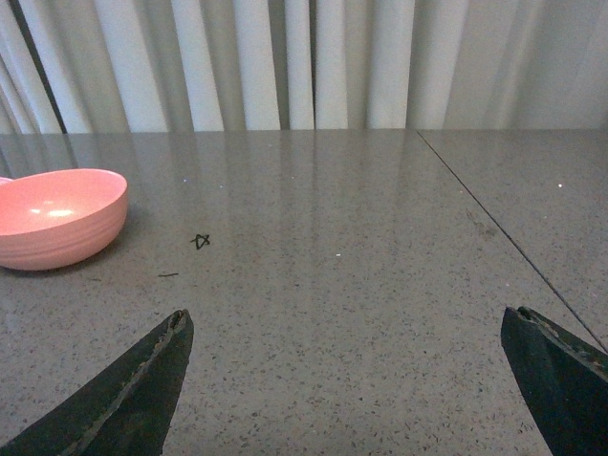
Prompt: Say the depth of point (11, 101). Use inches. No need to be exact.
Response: Around 28 in.

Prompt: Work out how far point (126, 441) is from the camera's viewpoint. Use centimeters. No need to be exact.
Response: Close to 7 cm.

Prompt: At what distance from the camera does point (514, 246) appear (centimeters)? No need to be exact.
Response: 37 cm from the camera.

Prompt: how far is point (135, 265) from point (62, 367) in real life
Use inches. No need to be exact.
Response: About 4 in apart.

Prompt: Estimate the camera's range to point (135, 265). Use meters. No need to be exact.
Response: Point (135, 265) sits about 0.34 m away.

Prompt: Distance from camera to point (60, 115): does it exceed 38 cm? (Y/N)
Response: Y

